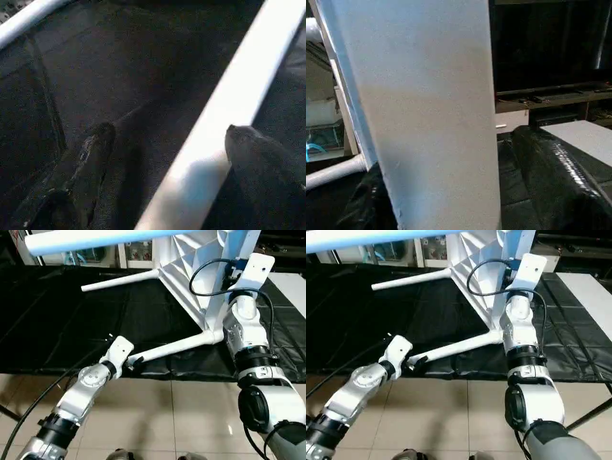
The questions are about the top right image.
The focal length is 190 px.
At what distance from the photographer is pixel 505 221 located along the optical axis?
0.31 m

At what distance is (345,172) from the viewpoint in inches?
19.33

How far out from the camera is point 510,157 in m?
0.51
